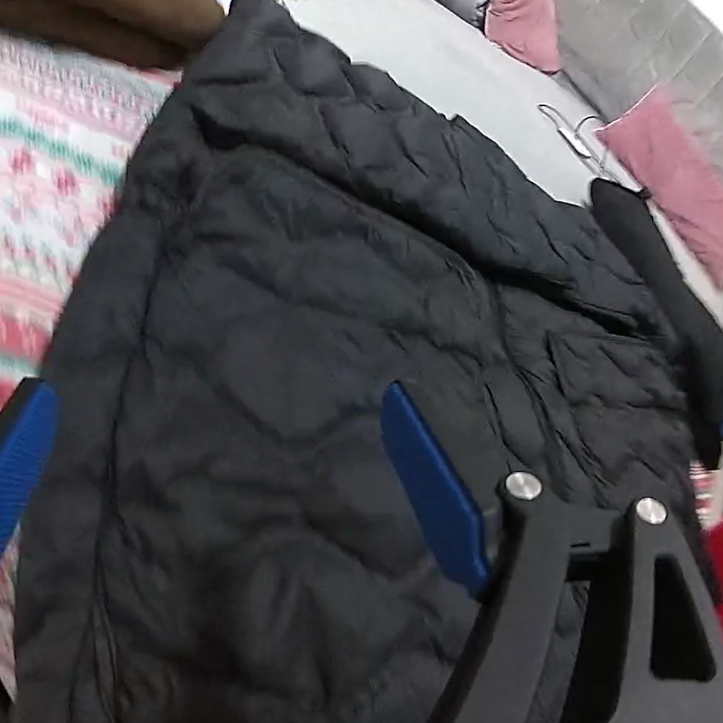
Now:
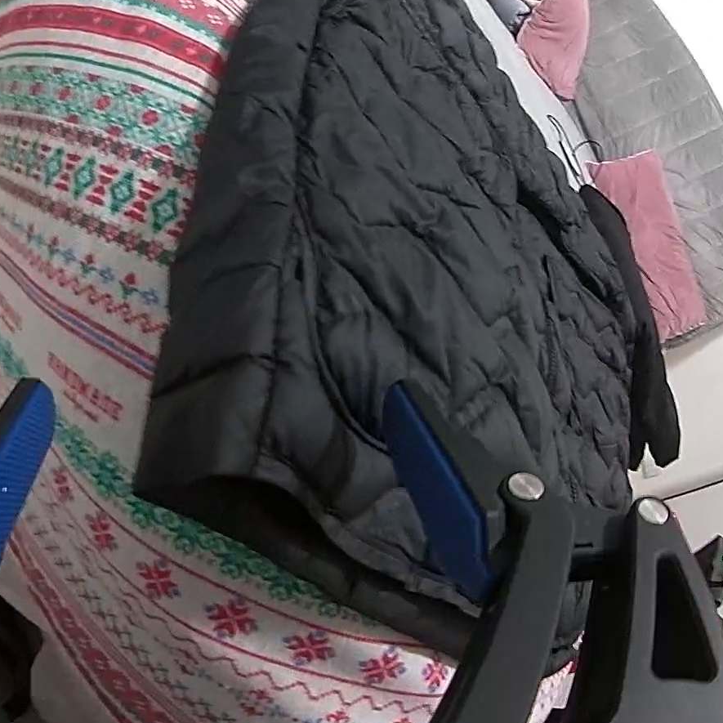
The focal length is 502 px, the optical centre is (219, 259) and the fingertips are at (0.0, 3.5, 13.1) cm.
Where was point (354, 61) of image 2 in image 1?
[210, 293]
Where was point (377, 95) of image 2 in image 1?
[244, 326]
